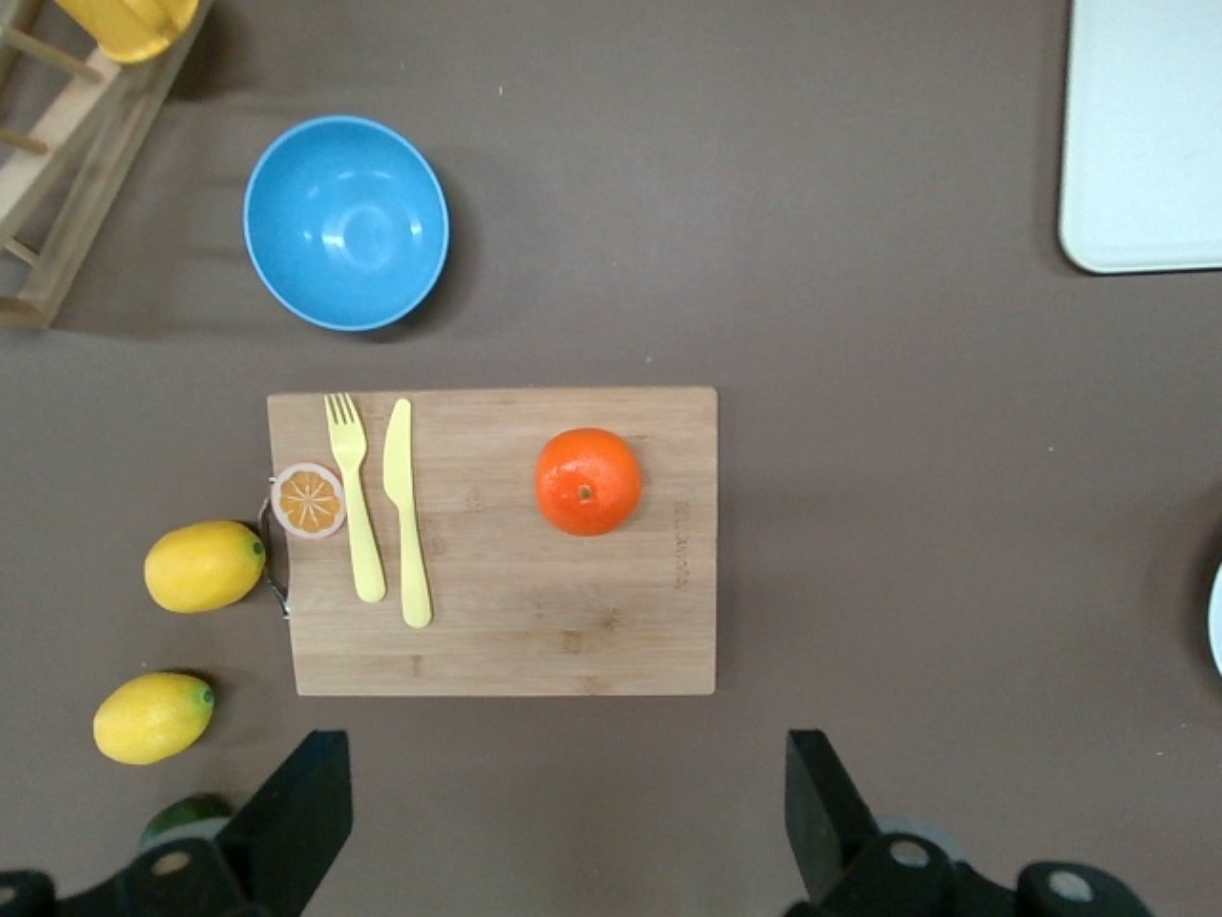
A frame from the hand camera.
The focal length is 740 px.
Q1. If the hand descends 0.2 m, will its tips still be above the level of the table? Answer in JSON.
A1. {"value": true}

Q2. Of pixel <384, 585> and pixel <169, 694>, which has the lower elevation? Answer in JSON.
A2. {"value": "pixel <384, 585>"}

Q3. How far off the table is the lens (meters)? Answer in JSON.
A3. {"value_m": 0.552}

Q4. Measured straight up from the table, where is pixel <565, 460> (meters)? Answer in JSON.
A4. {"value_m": 0.063}

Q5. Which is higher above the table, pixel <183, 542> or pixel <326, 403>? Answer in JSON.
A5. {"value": "pixel <183, 542>"}

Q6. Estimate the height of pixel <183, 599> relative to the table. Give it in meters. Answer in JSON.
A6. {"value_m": 0.054}

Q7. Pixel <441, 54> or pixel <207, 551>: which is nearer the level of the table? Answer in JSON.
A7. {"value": "pixel <441, 54>"}

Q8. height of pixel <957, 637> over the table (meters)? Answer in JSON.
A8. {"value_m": 0.000}

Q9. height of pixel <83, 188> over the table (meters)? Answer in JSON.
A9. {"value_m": 0.018}

